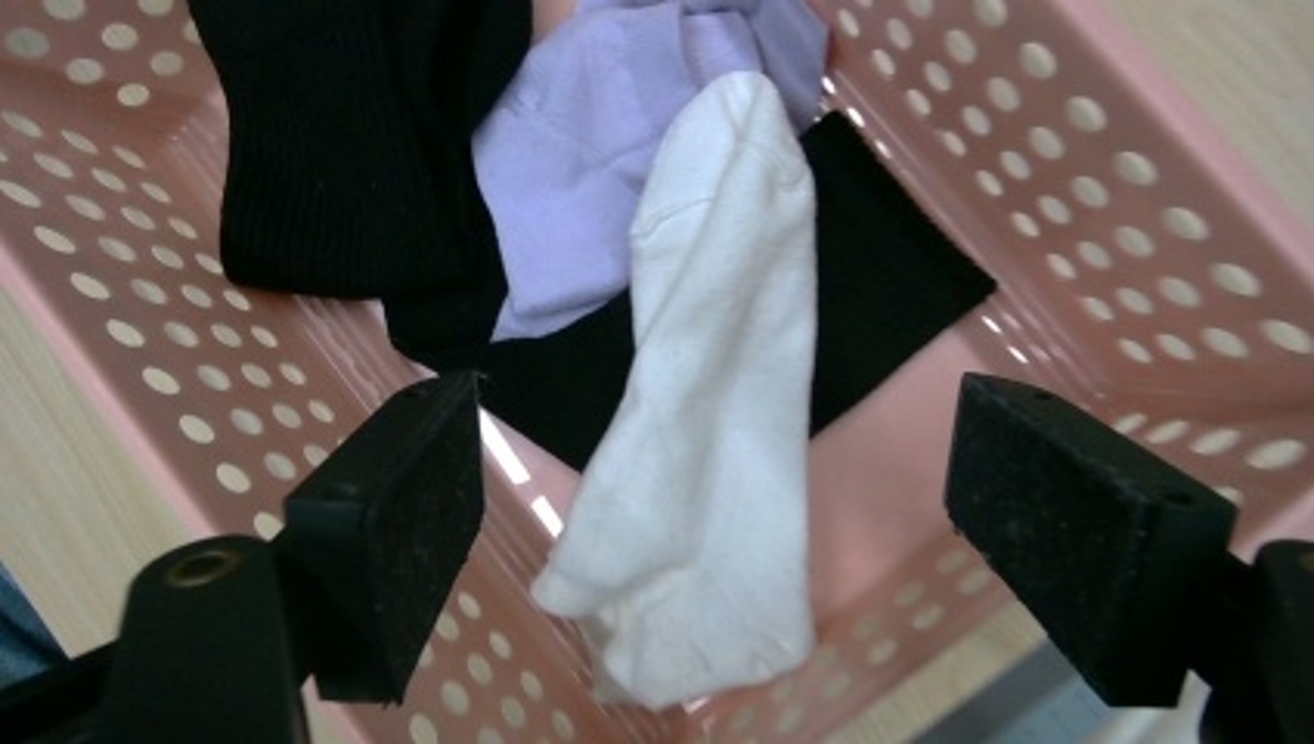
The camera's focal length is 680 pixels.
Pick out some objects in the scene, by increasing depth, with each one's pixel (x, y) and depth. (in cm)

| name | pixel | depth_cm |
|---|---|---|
| pink plastic basket | [1151, 277] | 15.4 |
| white sock | [683, 537] | 19.1 |
| black sock | [887, 280] | 20.0 |
| black sock | [351, 175] | 20.1 |
| lavender sock | [565, 156] | 20.3 |
| black sock | [457, 317] | 21.5 |

